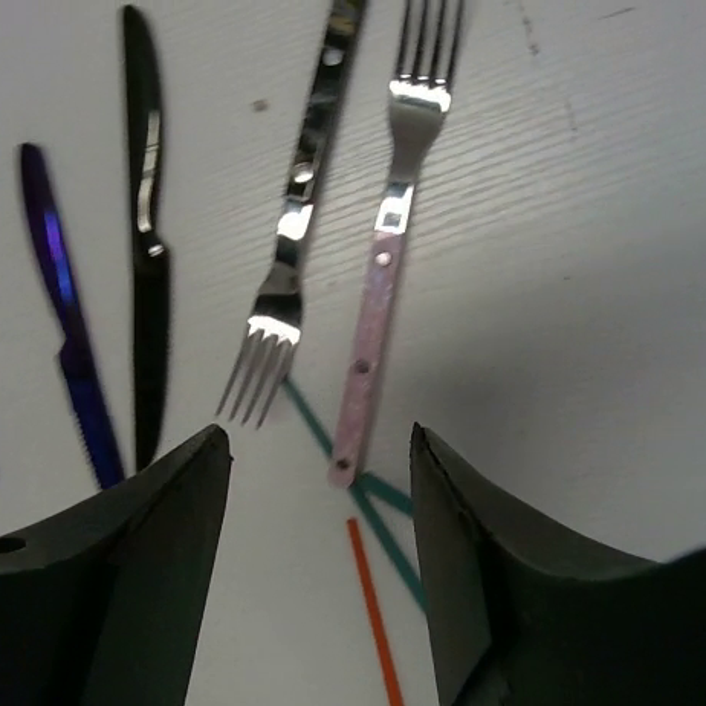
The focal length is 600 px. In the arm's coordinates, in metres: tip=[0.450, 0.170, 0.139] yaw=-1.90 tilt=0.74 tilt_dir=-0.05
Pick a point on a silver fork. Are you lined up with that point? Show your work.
Silver fork: at (421, 87)
Where the gripper would land, going straight down: (396, 366)
Offset right in the picture: about 0.008 m
Offset up in the picture: about 0.115 m
Picture right, in the arm's axes = (cos(yaw), sin(yaw)) = (cos(-1.90), sin(-1.90)) = (-0.323, -0.946)
Picture up, in the arm's axes = (-sin(yaw), cos(yaw)) = (0.946, -0.323)
Move = offset right * picture right + offset up * picture up = 0.008 * (-0.323, -0.946) + 0.115 * (0.946, -0.323) = (0.106, -0.045) m
Goal = tip + move = (0.450, 0.170) + (0.106, -0.045) = (0.556, 0.125) m
Distance to move = sqrt(0.106^2 + (-0.045)^2) = 0.115 m
Lined up (within 0.02 m)? 0.115 >= 0.02, so no
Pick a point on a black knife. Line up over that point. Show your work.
Black knife: at (145, 110)
Where the gripper would land, going straight down: (396, 366)
Offset right in the picture: about -0.113 m
Offset up in the picture: about 0.111 m
Picture right, in the arm's axes = (cos(yaw), sin(yaw)) = (cos(-1.90), sin(-1.90)) = (-0.323, -0.946)
Picture up, in the arm's axes = (-sin(yaw), cos(yaw)) = (0.946, -0.323)
Move = offset right * picture right + offset up * picture up = -0.113 * (-0.323, -0.946) + 0.111 * (0.946, -0.323) = (0.142, 0.071) m
Goal = tip + move = (0.450, 0.170) + (0.142, 0.071) = (0.592, 0.241) m
Distance to move = sqrt(0.142^2 + 0.071^2) = 0.159 m
Lined up before moving (within 0.02 m)? 0.159 >= 0.02, so no
